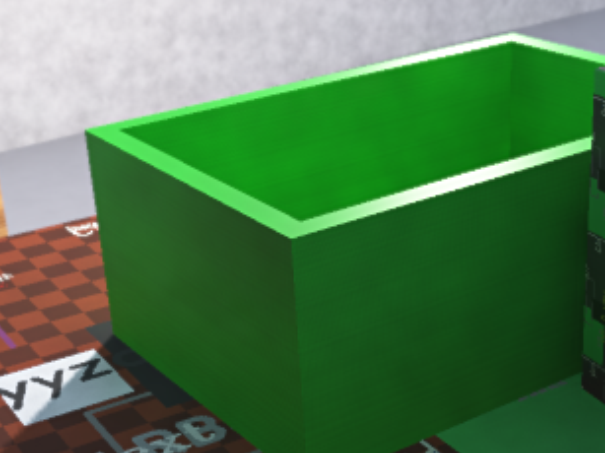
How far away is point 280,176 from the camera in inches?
28.18

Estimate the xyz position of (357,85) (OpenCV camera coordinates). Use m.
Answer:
(0.033, -0.083, 0.728)

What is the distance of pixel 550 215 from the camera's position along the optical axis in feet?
1.893

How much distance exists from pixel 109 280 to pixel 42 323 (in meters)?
0.062

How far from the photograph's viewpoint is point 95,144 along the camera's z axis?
64.6 centimetres

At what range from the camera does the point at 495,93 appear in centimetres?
79.0

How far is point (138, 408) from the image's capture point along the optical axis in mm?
617

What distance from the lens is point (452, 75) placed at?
30.16 inches

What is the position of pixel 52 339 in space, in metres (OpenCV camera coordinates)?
(-0.141, 0.064, 0.696)

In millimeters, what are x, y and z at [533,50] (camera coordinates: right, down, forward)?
(144, -110, 770)

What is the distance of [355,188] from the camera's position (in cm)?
74.9

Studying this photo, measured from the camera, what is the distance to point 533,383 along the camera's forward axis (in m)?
0.605

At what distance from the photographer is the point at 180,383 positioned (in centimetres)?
63.4
